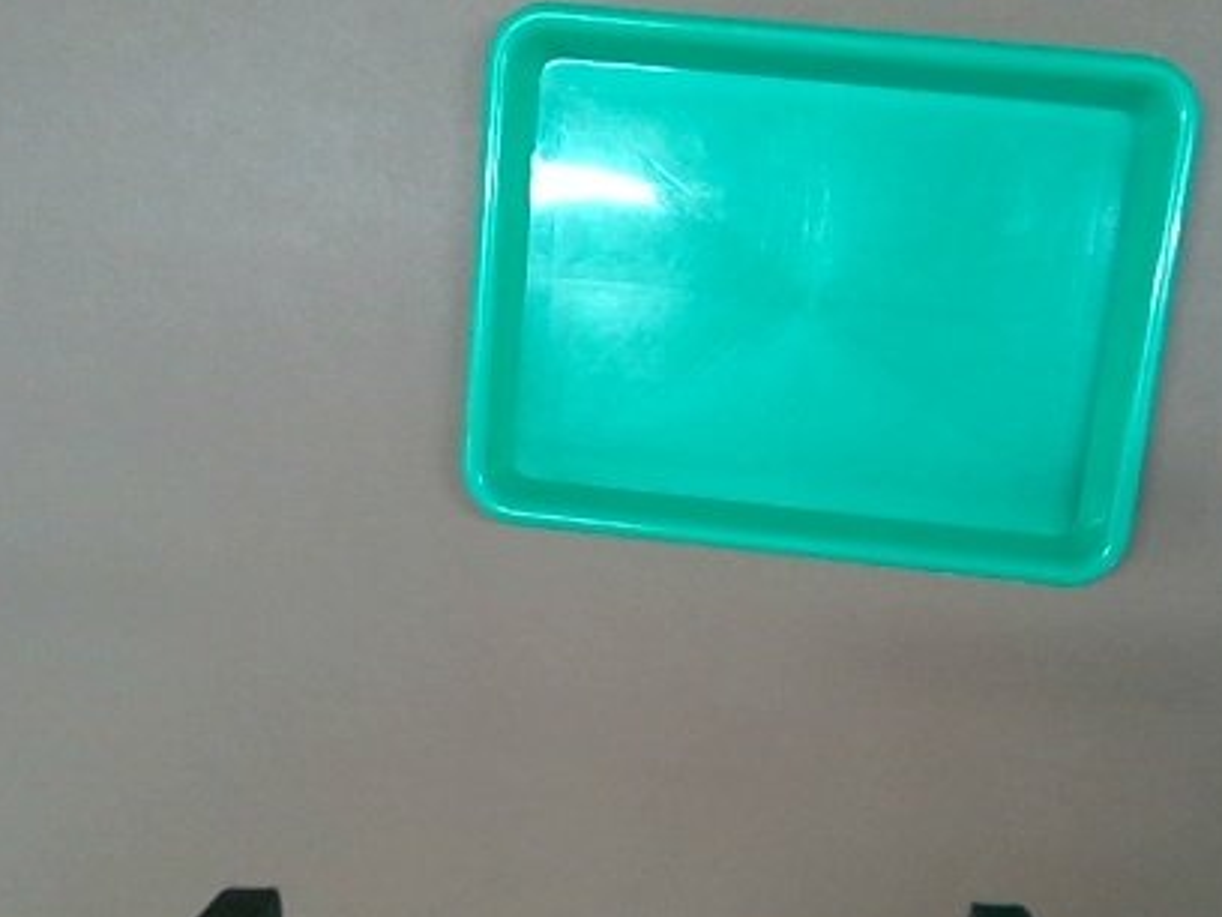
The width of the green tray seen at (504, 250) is 13.3 inches.
